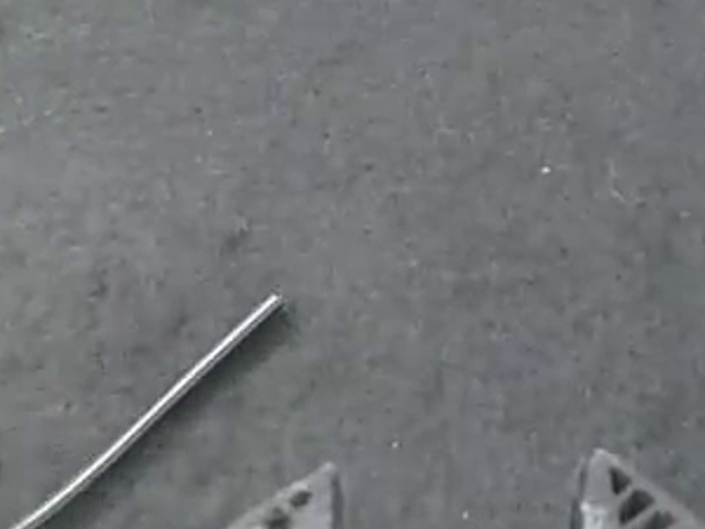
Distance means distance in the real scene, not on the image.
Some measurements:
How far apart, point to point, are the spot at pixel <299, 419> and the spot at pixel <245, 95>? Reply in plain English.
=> Around 0.079 metres.
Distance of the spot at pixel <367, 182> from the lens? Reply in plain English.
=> The camera is 0.230 metres from the spot at pixel <367, 182>.
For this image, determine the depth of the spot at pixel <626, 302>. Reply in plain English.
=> 0.207 metres, roughly.
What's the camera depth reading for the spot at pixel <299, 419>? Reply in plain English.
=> That's 0.206 metres.
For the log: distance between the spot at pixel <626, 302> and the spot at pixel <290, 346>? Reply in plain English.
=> Straight line: 0.067 metres.
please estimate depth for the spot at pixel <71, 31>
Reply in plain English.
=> Maybe 0.262 metres.
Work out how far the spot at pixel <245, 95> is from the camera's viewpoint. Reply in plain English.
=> The depth is 0.246 metres.
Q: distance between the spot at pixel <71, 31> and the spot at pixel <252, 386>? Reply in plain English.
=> 0.103 metres
